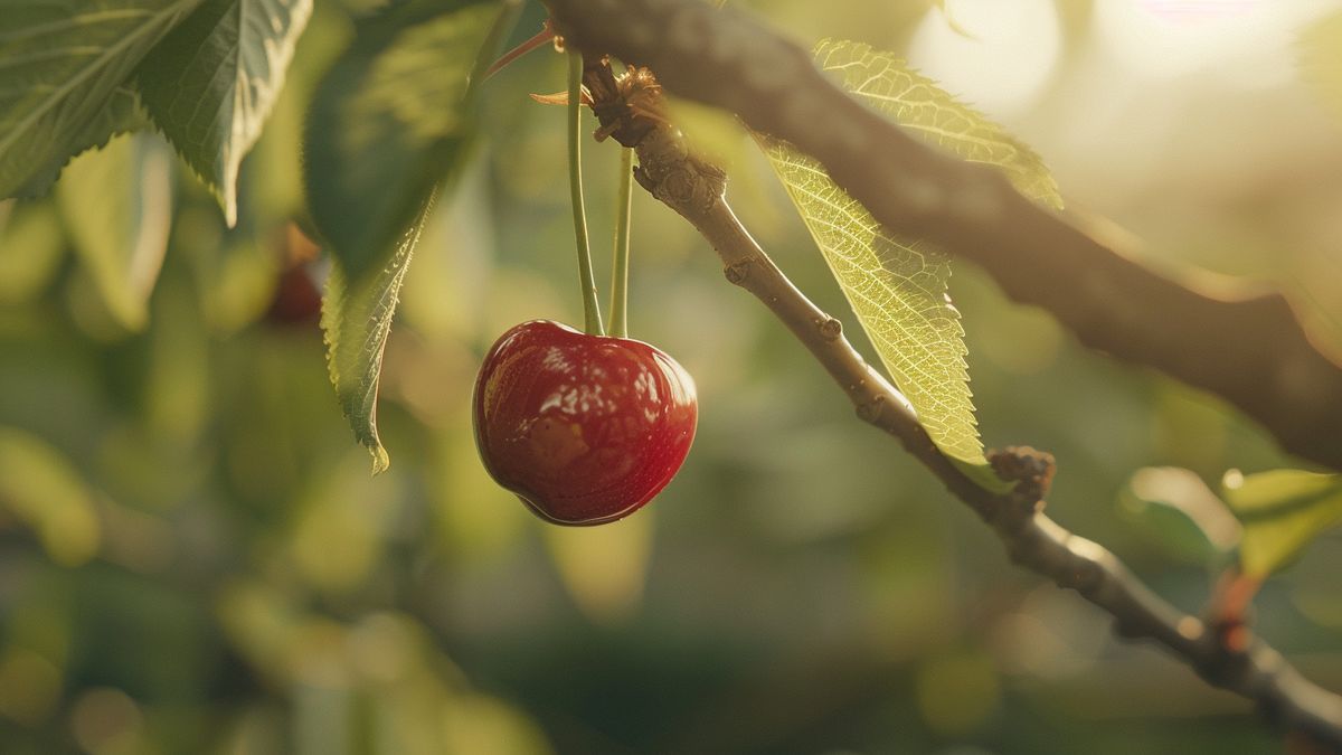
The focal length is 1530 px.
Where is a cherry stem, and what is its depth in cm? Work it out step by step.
Location: (577, 198)
Endpoints: (572, 50), (591, 334)
Size in pixels = sqrt((591 - 572)**2 + (334 - 50)**2) = 285 px
True size ~ 3.2 cm
Distance from the camera = focal length * true size / size in pixels = 1530 * 3.2 / 285 = 17.2 cm
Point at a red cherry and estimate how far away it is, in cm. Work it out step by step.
Location: (583, 420)
Endpoints: (475, 395), (687, 446)
Size in pixels = sqrt((687 - 475)**2 + (446 - 395)**2) = 218 px
True size ~ 2.6 cm
Distance from the camera = focal length * true size / size in pixels = 1530 * 2.6 / 218 = 18.2 cm
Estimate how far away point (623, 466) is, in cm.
17.9
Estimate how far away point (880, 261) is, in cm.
14.4
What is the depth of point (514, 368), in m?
0.182
